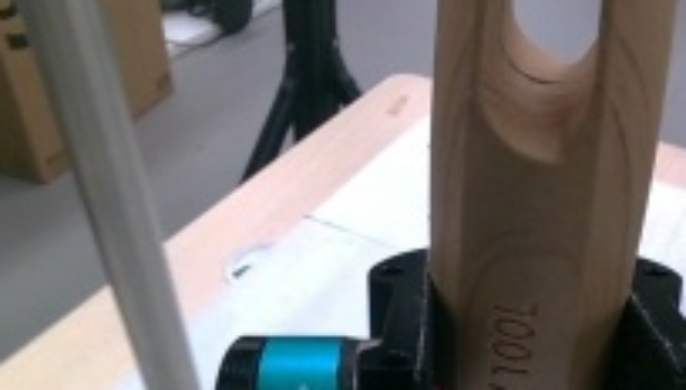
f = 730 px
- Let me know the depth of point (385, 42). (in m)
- Seen from the camera, point (385, 42) lies at a depth of 2.379 m.
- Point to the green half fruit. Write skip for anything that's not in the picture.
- skip
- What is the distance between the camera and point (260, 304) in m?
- The depth at point (260, 304) is 0.488 m.
